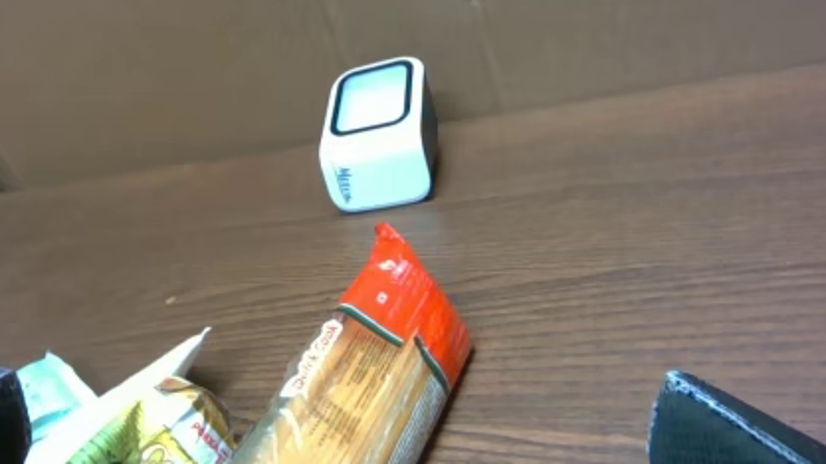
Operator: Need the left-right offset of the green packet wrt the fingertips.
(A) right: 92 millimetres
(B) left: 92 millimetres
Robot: (B)
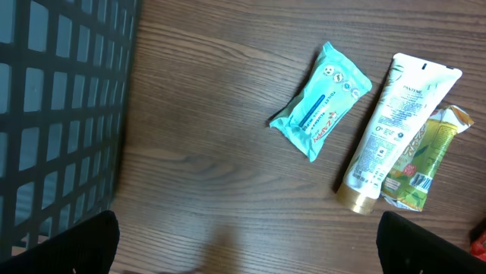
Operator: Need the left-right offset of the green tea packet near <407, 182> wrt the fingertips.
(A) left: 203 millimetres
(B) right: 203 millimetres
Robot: (B)
